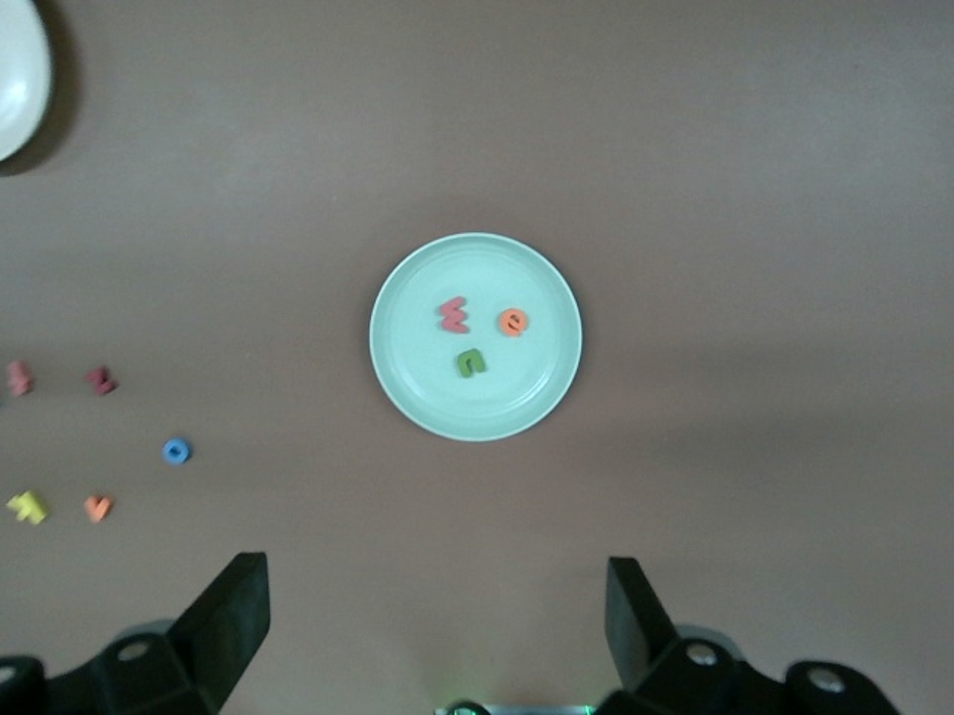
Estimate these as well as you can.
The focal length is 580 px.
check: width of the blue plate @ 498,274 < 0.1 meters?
No
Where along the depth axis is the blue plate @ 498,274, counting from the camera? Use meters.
0.546 meters
